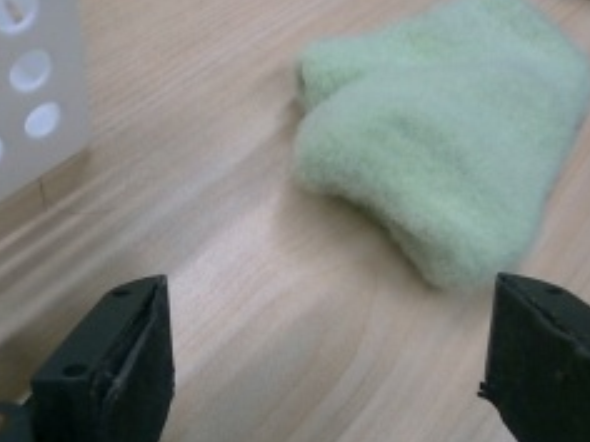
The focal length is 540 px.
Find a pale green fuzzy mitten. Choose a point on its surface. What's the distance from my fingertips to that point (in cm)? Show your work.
Where the fingertips would meet: pixel (336, 308), depth ≈ 11.4 cm
Pale green fuzzy mitten: pixel (446, 101), depth ≈ 15.0 cm
Forward = object depth - fingertip depth = 15.0 - 11.4 = 3.6 cm
Right of the fingertips ≈ 3.4 cm
Down from the fingertips ≈ -5.5 cm
Total distance = √(forward² + right² + down²) = √(3.6² + 3.4² + (-5.5)²) = 7.4 cm
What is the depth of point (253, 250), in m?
0.144
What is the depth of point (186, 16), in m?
0.176
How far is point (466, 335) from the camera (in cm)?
14.6
